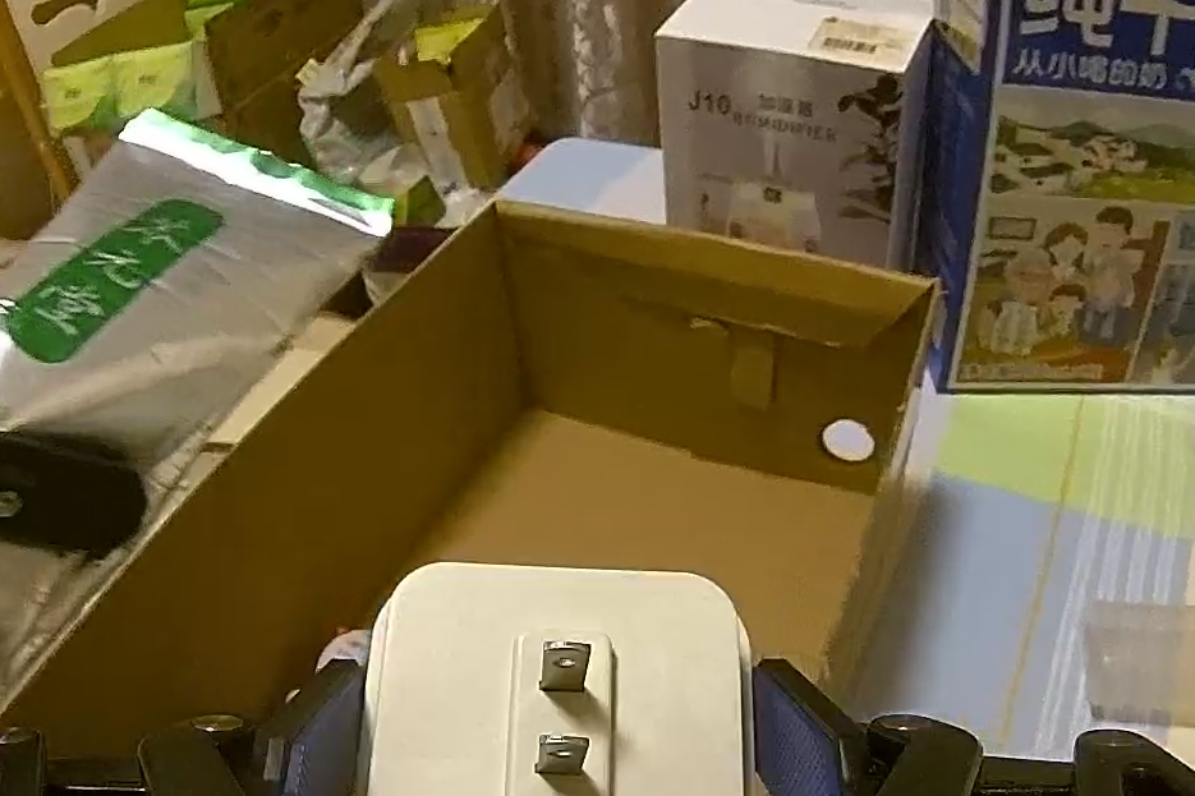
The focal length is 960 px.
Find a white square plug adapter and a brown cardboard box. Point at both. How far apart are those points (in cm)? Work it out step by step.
White square plug adapter: at (556, 727), depth ≈ 12.0 cm
Brown cardboard box: at (464, 110), depth ≈ 110.3 cm
Gap in the image plane ≈ 45.7 cm
Depth gap = 110.3 − 12.0 = 98.3 cm
Distance = √(gap in the image plane² + depth gap²) = √(45.7² + 98.3²) = 108.4 cm
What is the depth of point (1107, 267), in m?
0.435
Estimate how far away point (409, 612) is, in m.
0.131
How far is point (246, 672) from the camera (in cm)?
35.9
